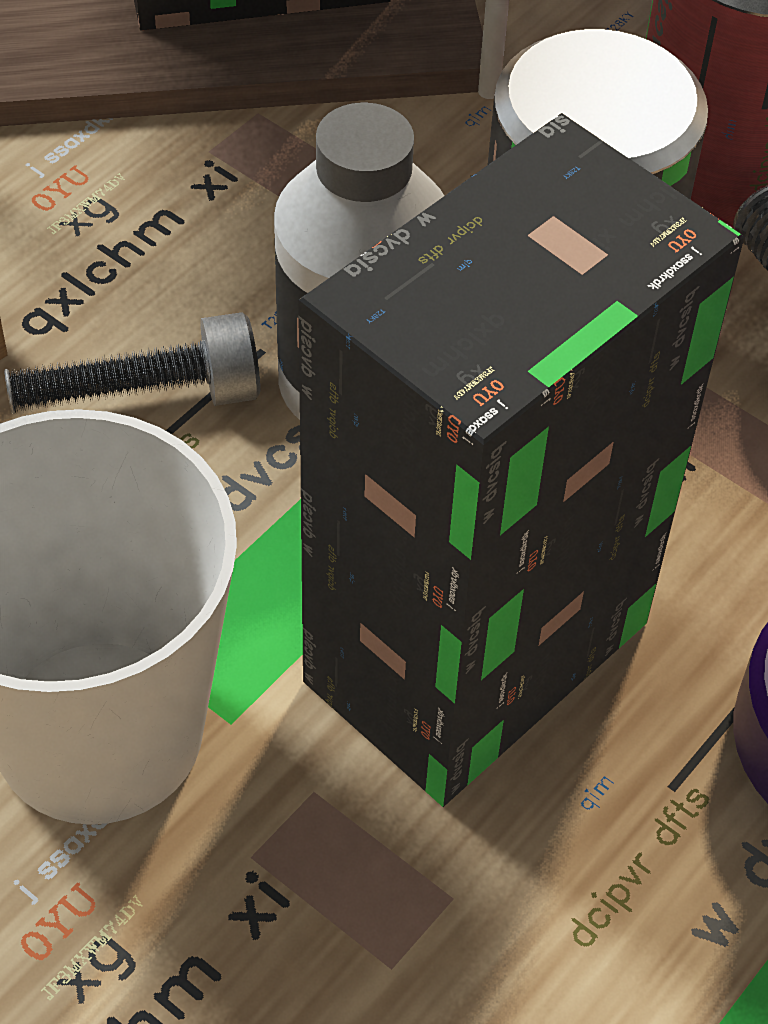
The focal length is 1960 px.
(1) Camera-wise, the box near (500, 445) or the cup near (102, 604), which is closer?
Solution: the box
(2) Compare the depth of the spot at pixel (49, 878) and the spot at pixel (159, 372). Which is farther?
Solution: the spot at pixel (159, 372)
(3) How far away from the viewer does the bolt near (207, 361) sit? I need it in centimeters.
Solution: 66.8 cm
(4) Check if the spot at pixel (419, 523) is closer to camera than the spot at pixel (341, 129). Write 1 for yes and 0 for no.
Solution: 1
